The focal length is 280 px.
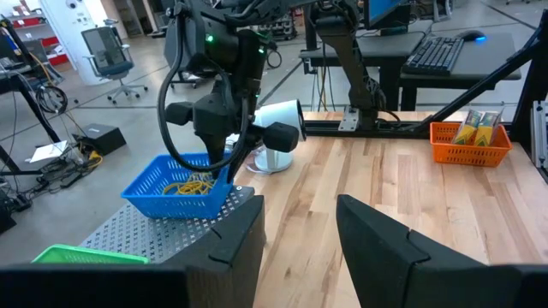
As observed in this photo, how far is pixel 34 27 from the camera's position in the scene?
16.563 feet

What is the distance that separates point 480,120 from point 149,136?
10.819 ft

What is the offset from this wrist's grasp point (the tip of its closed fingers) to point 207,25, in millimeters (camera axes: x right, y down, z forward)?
(-85, -161, 189)

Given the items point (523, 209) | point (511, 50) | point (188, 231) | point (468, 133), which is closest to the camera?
point (188, 231)

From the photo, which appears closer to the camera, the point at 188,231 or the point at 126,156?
the point at 188,231

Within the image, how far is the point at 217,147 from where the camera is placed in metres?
0.403

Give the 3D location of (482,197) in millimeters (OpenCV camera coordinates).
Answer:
(412, 81, 549)

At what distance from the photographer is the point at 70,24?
4777mm

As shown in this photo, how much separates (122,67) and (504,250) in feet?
17.320

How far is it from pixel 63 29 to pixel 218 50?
6130 mm

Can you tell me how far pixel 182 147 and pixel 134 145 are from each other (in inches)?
26.75

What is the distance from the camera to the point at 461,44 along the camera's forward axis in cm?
117.3

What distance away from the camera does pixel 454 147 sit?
624 mm

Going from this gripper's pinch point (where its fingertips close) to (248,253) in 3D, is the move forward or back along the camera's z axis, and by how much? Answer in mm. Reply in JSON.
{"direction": "back", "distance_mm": 35}

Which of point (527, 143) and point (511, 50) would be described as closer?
point (527, 143)

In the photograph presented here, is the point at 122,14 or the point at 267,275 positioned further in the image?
the point at 122,14

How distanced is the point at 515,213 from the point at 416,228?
0.601 ft

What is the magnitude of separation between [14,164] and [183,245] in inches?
132.40

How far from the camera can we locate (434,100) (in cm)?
202.5

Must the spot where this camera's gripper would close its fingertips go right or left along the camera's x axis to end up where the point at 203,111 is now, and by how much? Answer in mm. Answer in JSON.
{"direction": "left", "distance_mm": 97}

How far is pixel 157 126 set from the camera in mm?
3490

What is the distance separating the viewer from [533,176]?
57.3cm

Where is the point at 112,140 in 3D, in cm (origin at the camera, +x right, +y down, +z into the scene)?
(-184.7, -18.0, 310.3)

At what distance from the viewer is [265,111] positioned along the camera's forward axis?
0.676 meters

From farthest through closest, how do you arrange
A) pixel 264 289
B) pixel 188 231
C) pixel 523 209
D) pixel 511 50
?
pixel 511 50
pixel 523 209
pixel 264 289
pixel 188 231

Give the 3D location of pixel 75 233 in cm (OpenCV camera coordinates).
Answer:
(-147.7, 56.3, 201.8)

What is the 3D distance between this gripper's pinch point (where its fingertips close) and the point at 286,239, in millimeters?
455
